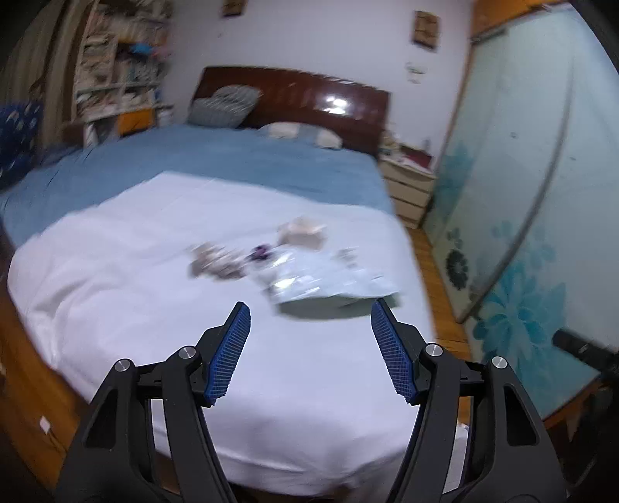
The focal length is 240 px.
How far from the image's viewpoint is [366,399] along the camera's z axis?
23.1 centimetres

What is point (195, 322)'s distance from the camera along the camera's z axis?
0.924 feet

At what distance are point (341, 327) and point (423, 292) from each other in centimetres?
25.7

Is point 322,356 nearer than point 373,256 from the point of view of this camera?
Yes

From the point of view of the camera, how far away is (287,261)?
0.33 meters

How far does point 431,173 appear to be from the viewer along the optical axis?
5.853ft

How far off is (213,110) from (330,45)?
1.28 meters

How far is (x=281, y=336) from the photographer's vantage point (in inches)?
11.51

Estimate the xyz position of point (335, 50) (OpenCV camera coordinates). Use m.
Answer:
(0.245, -1.902, 1.664)

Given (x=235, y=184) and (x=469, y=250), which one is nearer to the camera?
(x=235, y=184)

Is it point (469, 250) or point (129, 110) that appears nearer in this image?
point (469, 250)

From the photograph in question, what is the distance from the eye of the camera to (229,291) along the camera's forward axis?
0.34m

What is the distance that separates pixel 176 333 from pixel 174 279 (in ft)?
0.36

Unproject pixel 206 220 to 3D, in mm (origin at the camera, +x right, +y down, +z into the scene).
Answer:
(-247, -68, 525)

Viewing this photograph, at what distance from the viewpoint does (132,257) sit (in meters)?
0.35

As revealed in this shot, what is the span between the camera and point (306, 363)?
0.26 metres

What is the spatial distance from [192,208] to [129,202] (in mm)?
214
